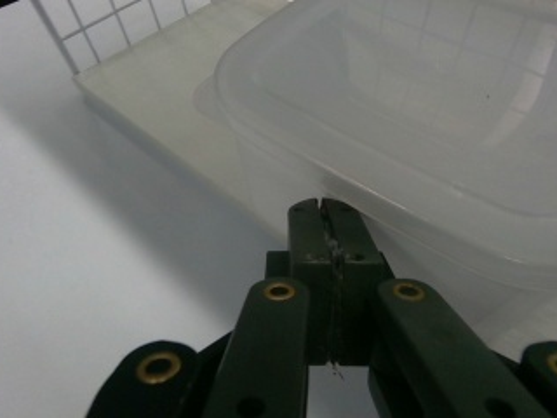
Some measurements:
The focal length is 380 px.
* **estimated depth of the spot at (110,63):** 24.8 centimetres
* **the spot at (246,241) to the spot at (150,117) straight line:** 9.3 centimetres
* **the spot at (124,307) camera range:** 16.3 centimetres
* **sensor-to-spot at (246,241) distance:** 17.6 centimetres
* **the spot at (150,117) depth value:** 21.1 centimetres
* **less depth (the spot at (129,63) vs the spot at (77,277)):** the spot at (77,277)
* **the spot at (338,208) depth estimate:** 10.6 centimetres
